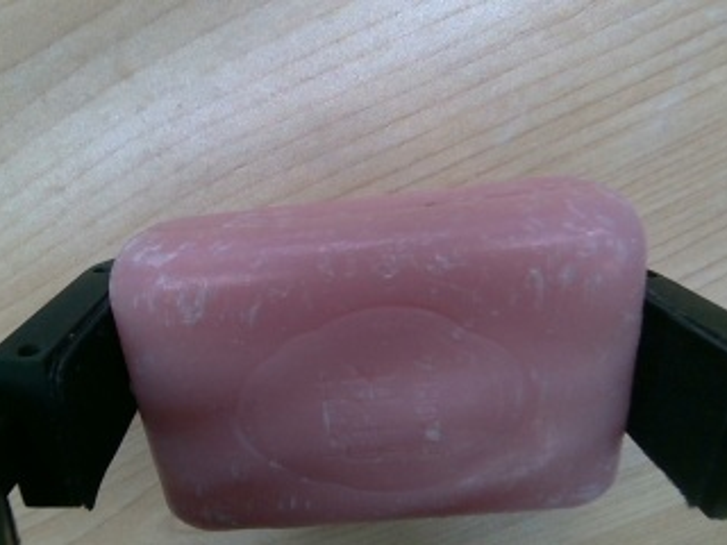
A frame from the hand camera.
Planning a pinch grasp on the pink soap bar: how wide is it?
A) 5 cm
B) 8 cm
A
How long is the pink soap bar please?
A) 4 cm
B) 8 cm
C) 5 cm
B
